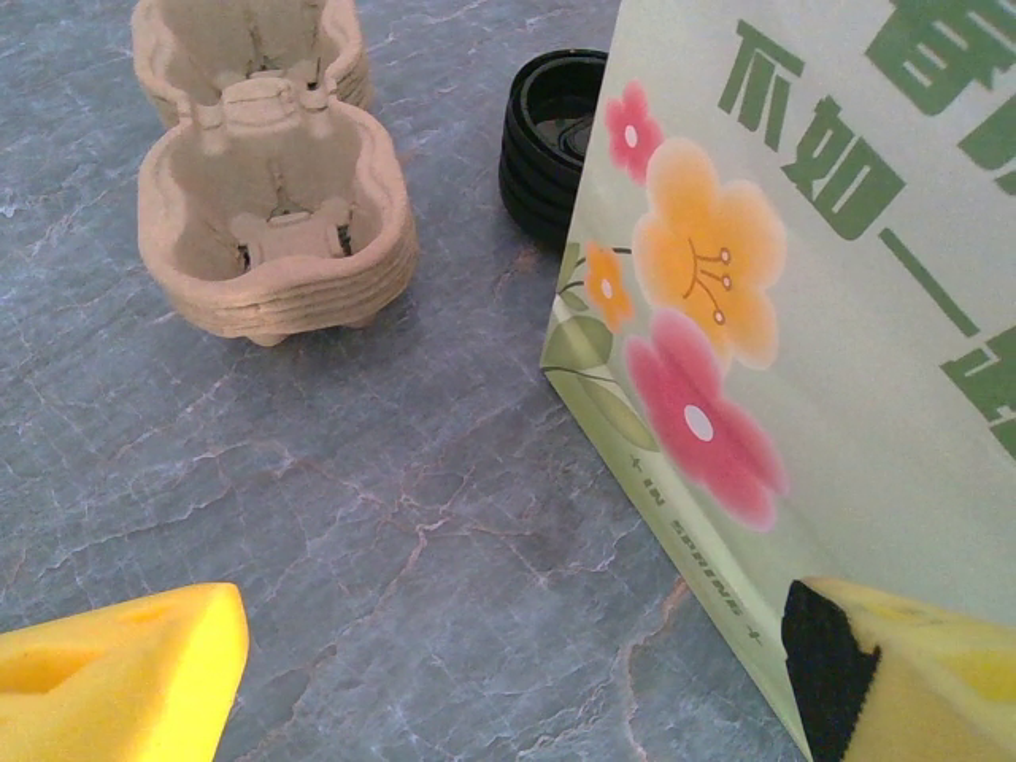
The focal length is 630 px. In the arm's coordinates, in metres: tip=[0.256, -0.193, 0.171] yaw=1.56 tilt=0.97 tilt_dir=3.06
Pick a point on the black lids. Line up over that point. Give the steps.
Black lids: at (548, 143)
Spot straight below the gripper: (472, 687)
Error right in the image ≈ 0.027 m
Error up in the image ≈ 0.213 m
Image right, in the arm's axes = (cos(yaw), sin(yaw)) = (cos(1.56), sin(1.56)) = (0.011, 1.000)
Image up, in the arm's axes = (-sin(yaw), cos(yaw)) = (-1.000, 0.011)
Move = error right · image right + error up · image up = 0.027 · (0.011, 1.000) + 0.213 · (-1.000, 0.011) = (-0.213, 0.029) m
Goal = tip + move = (0.256, -0.193) + (-0.213, 0.029) = (0.043, -0.164) m
Distance to move = √((-0.213)² + 0.029²) = 0.215 m
Already lined up (within 0.02 m)? 0.215 ≥ 0.02, so no
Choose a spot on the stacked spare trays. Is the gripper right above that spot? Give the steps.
Stacked spare trays: at (262, 207)
Spot straight below the gripper: (472, 687)
Error right in the image ≈ -0.105 m
Error up in the image ≈ 0.202 m
Image right, in the arm's axes = (cos(yaw), sin(yaw)) = (cos(1.56), sin(1.56)) = (0.011, 1.000)
Image up, in the arm's axes = (-sin(yaw), cos(yaw)) = (-1.000, 0.011)
Move = error right · image right + error up · image up = -0.105 · (0.011, 1.000) + 0.202 · (-1.000, 0.011) = (-0.203, -0.103) m
Goal = tip + move = (0.256, -0.193) + (-0.203, -0.103) = (0.053, -0.296) m
Distance to move = √((-0.203)² + (-0.103)²) = 0.228 m
Lined up (within 0.02 m)? 0.228 ≥ 0.02, so no
